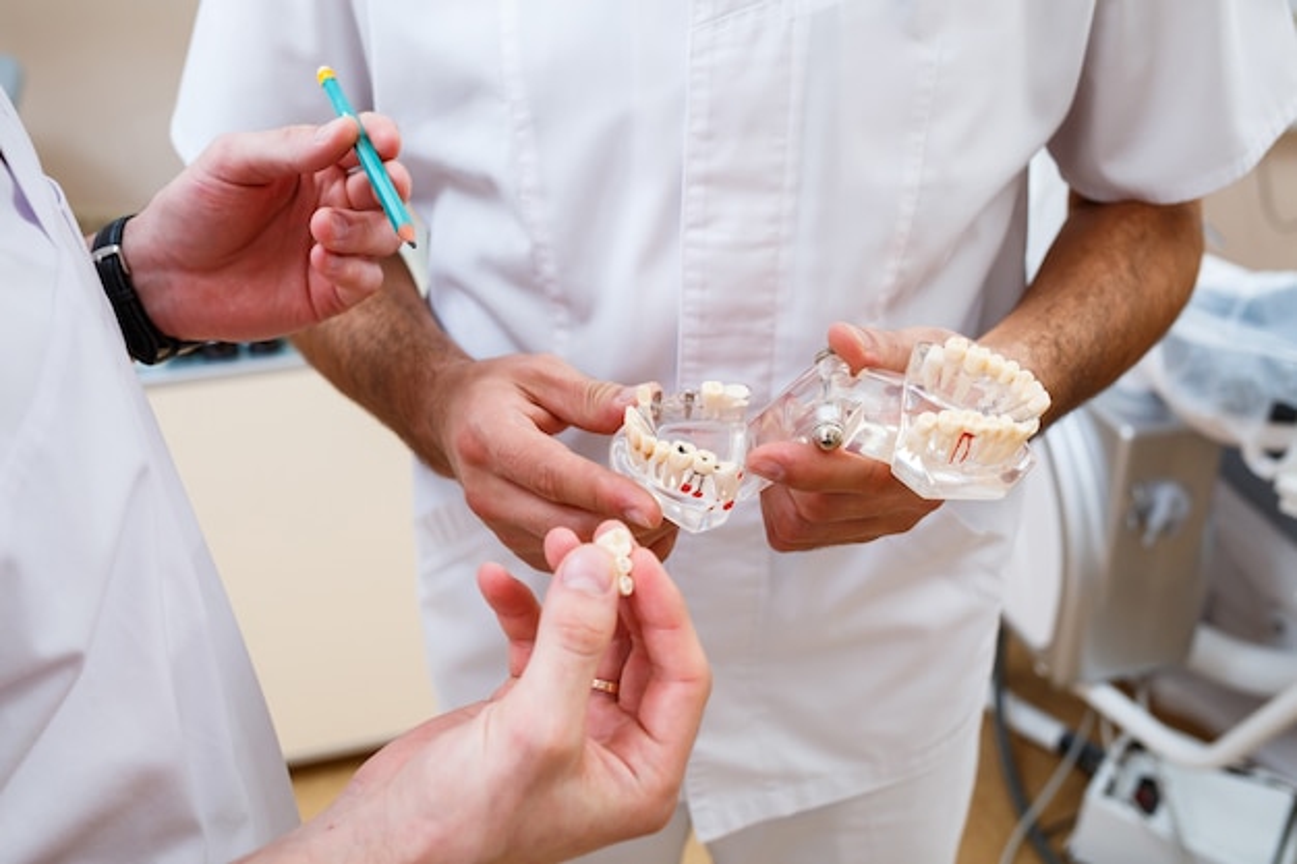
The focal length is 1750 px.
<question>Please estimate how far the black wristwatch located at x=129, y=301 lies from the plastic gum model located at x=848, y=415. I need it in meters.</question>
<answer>0.327 meters.</answer>
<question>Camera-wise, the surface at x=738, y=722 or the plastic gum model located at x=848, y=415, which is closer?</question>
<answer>The plastic gum model located at x=848, y=415.</answer>
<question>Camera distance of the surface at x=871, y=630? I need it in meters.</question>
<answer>0.859 meters.</answer>
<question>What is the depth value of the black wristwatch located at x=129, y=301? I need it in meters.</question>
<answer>0.788 meters.</answer>
